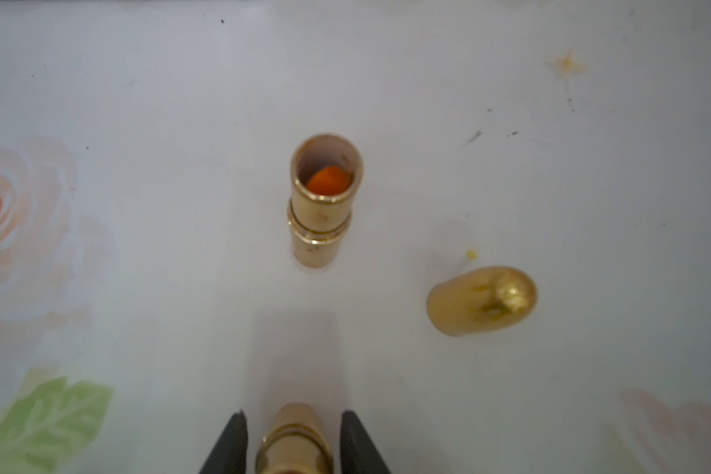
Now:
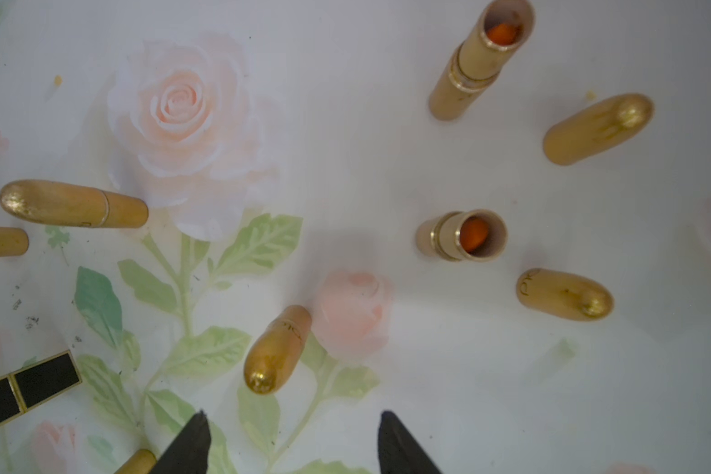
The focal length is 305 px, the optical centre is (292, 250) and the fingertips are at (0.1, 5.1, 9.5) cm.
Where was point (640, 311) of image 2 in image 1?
out of view
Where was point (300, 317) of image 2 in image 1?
out of view
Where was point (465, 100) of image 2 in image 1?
[320, 251]
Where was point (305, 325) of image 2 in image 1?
out of view
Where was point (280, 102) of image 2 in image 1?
[110, 227]
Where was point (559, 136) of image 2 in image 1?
[441, 304]
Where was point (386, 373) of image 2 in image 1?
out of view
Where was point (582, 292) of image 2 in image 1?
out of view
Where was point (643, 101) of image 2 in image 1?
[524, 279]
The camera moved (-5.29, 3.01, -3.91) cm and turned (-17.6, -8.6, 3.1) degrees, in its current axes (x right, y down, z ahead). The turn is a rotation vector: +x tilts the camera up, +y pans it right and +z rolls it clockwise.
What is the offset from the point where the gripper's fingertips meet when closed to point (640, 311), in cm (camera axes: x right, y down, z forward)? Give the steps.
In image 1: out of view, so can't triangulate
Depth ≈ 14.4 cm
Right of the camera ≈ 16.5 cm
Down from the camera ≈ 2.7 cm
From the fingertips = (right, down, depth) - fingertips = (16.5, 2.7, 14.4) - (0.1, 5.1, 9.5) = (16.4, -2.4, 4.9) cm
Would the fingertips close on that exact spot? no
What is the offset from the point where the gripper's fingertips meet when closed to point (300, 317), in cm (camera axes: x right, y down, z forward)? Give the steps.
In image 1: out of view, so can't triangulate
Depth ≈ 16.1 cm
Right of the camera ≈ 0.5 cm
Down from the camera ≈ 3.3 cm
From the fingertips = (right, down, depth) - fingertips = (0.5, 3.3, 16.1) - (0.1, 5.1, 9.5) = (0.4, -1.8, 6.6) cm
Would the fingertips close on that exact spot? no
